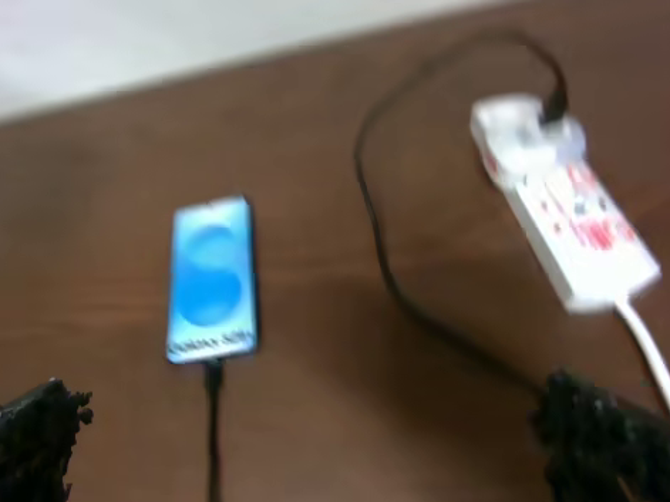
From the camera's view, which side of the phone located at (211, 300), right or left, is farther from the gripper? left
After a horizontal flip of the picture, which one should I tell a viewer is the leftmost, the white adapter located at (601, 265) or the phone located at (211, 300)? the white adapter
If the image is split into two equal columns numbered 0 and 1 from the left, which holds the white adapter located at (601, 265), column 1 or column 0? column 1
